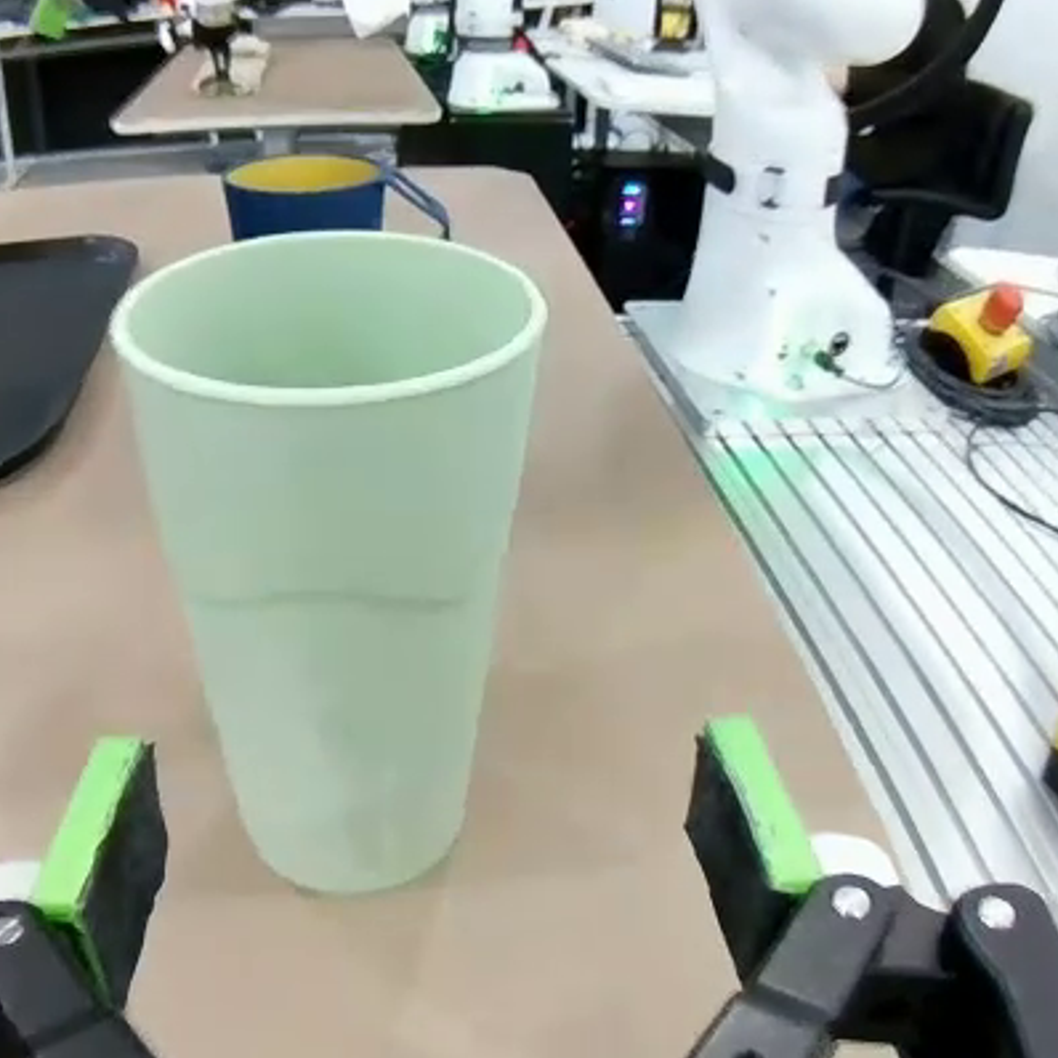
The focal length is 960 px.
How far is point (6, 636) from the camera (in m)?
0.34
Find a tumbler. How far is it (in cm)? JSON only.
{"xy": [333, 548], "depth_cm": 17.7}
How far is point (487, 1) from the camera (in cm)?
168.6
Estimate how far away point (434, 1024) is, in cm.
21.7
